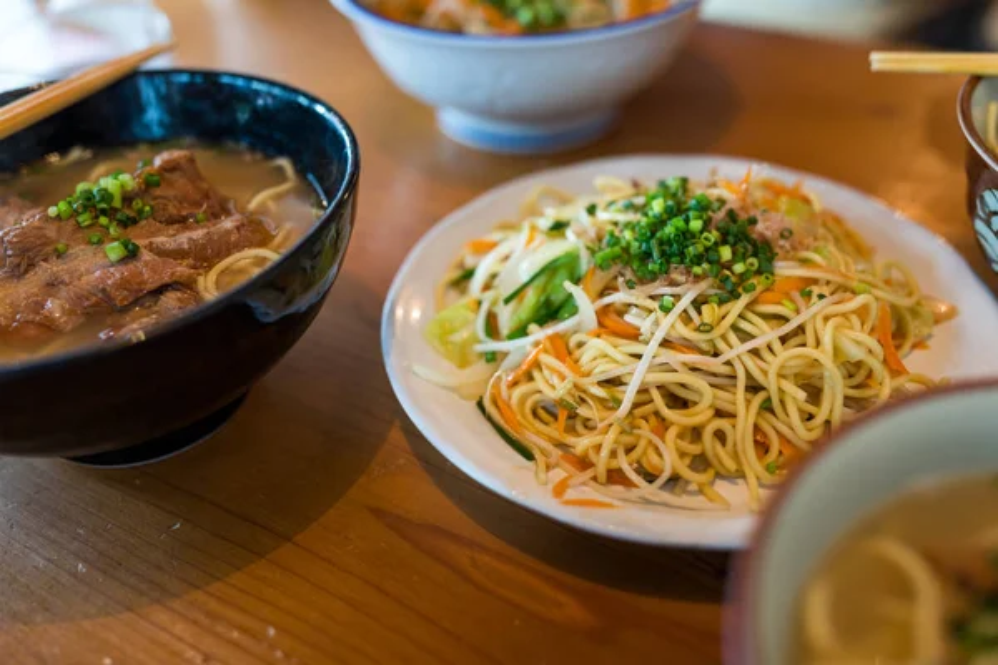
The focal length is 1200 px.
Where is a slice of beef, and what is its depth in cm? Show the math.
Location: (212, 241)
Edges: (147, 250), (270, 230)
Apparent size = √((270 - 147)² + (250 - 230)²) = 125 px
Actual size ≈ 4.9 cm
Distance = focal length × actual size / apparent size = 1200 × 4.9 / 125 = 47.0 cm
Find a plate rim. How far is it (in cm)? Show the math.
Location: (496, 482)
Edges: (416, 423), (895, 208)
Apparent size = √((895 - 416)² + (423 - 208)²) = 525 px
Actual size ≈ 18.4 cm
Distance = focal length × actual size / apparent size = 1200 × 18.4 / 525 = 42.1 cm
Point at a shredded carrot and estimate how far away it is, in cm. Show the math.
Location: (889, 341)
Edges: (880, 303), (897, 373)
Apparent size = √((897 - 880)² + (373 - 303)²) = 72 px
Actual size ≈ 2.8 cm
Distance = focal length × actual size / apparent size = 1200 × 2.8 / 72 = 46.7 cm
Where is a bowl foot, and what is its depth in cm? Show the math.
Location: (163, 443)
Edges: (70, 461), (245, 398)
Apparent size = √((245 - 70)² + (461 - 398)²) = 186 px
Actual size ≈ 7.1 cm
Distance = focal length × actual size / apparent size = 1200 × 7.1 / 186 = 45.8 cm
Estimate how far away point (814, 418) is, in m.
0.454
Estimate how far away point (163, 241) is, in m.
0.464
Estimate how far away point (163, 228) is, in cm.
48.0
